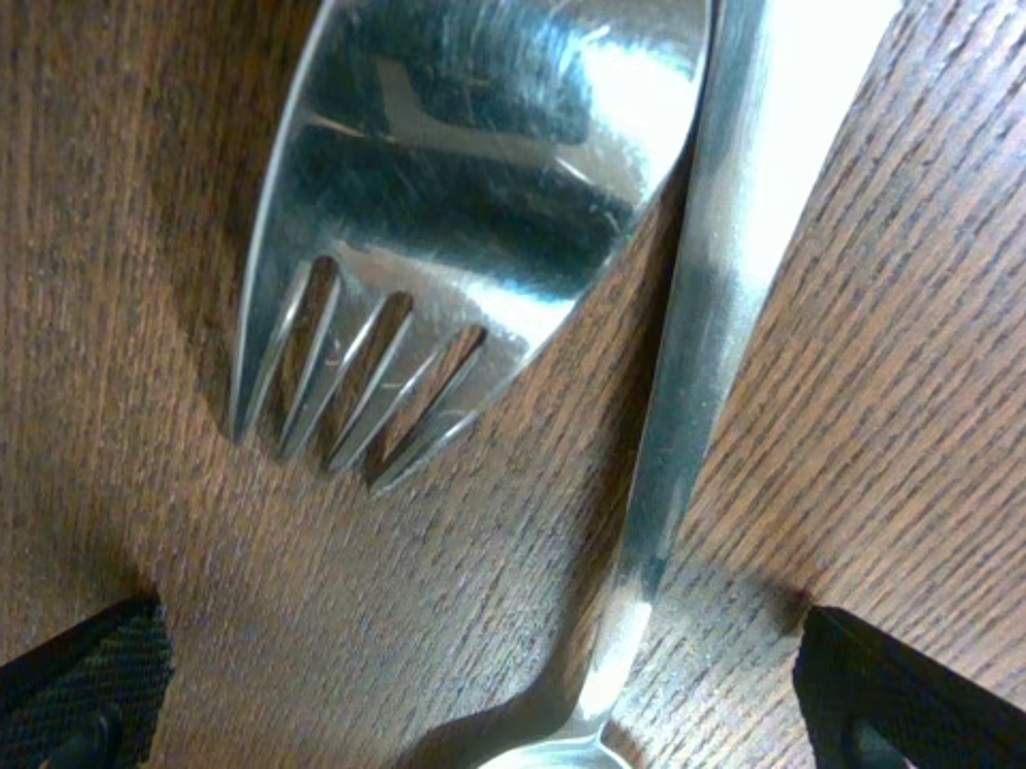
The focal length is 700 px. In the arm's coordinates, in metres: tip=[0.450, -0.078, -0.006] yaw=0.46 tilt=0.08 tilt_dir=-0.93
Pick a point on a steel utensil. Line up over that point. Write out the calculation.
Steel utensil: pixel (794, 45)
Where the gripper would land: (475, 622)
Offset right in the picture ≈ 0.028 m
Offset up in the picture ≈ 0.072 m
Picture right, in the arm's axes = (cos(yaw), sin(yaw)) = (cos(0.46), sin(0.46)) = (0.896, 0.444)
Picture up, in the arm's axes = (-sin(yaw), cos(yaw)) = (-0.444, 0.896)
Move = offset right × picture right + offset up × picture up = 0.028 × (0.896, 0.444) + 0.072 × (-0.444, 0.896) = (-0.007, 0.077) m
New position = tip + move = (0.450, -0.078) + (-0.007, 0.077) = (0.443, -0.001) m
Distance to move = √((-0.007)² + 0.077²) = 0.077 m
Lined up before the move (within 0.02 m)? 0.077 ≥ 0.02, so no
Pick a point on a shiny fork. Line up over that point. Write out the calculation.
Shiny fork: pixel (479, 139)
Where the gripper would land: (475, 622)
Offset right in the picture ≈ 0.000 m
Offset up in the picture ≈ 0.066 m
Picture right, in the arm's axes = (cos(yaw), sin(yaw)) = (cos(0.46), sin(0.46)) = (0.896, 0.444)
Picture up, in the arm's axes = (-sin(yaw), cos(yaw)) = (-0.444, 0.896)
Move = offset right × picture right + offset up × picture up = 0.000 × (0.896, 0.444) + 0.066 × (-0.444, 0.896) = (-0.029, 0.059) m
New position = tip + move = (0.450, -0.078) + (-0.029, 0.059) = (0.421, -0.019) m
Distance to move = √((-0.029)² + 0.059²) = 0.066 m
Lined up before the move (within 0.02 m)? 0.066 ≥ 0.02, so no
